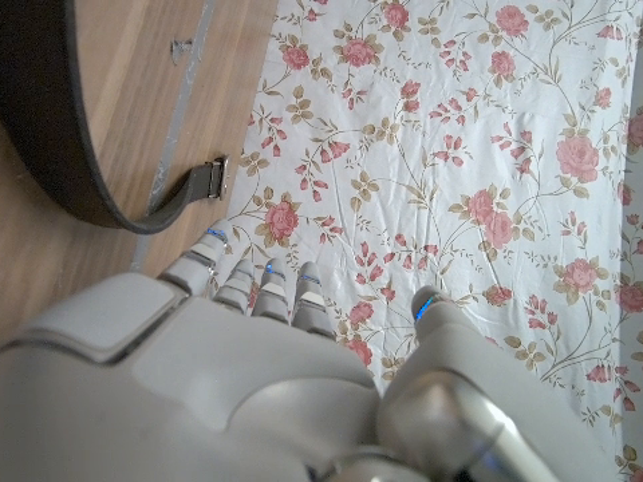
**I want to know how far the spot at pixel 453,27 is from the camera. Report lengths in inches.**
25in

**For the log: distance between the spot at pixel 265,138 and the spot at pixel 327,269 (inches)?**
9in

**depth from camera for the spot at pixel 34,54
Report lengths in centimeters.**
8cm

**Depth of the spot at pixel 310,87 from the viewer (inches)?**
22in

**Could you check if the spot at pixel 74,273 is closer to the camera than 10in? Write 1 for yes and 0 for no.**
1

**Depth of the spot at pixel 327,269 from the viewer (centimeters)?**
51cm

